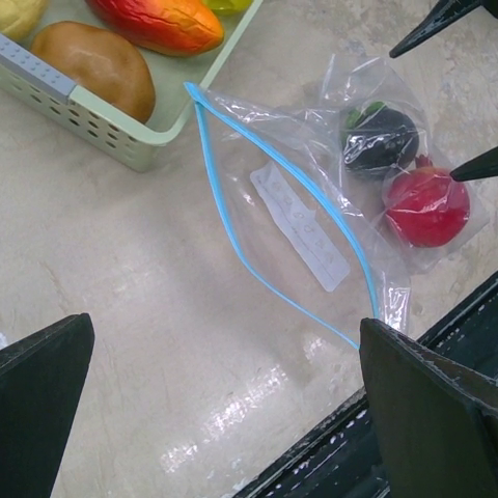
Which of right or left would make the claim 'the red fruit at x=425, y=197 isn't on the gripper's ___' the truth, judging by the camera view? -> Left.
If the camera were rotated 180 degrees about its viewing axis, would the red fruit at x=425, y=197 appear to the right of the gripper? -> No.
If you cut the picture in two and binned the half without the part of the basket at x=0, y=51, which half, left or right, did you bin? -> Right.
